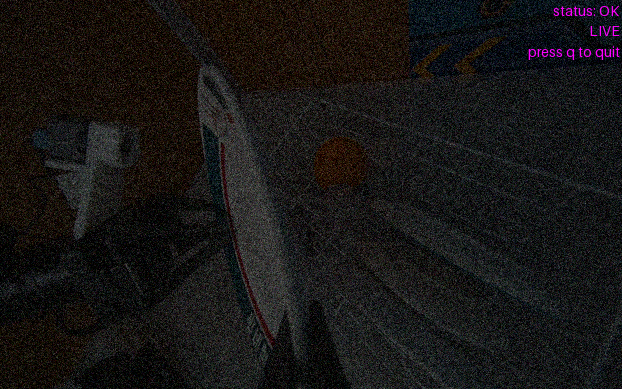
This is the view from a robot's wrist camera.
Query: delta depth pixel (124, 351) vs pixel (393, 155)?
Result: 20.4cm
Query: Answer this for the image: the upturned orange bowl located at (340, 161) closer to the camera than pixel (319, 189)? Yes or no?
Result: yes
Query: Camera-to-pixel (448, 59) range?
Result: 47.1cm
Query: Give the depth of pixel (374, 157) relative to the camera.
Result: 33.9cm
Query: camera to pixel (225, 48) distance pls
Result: 68.7cm
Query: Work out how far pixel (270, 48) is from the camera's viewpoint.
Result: 62.6cm
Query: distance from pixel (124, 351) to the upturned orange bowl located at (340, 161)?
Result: 66.7cm
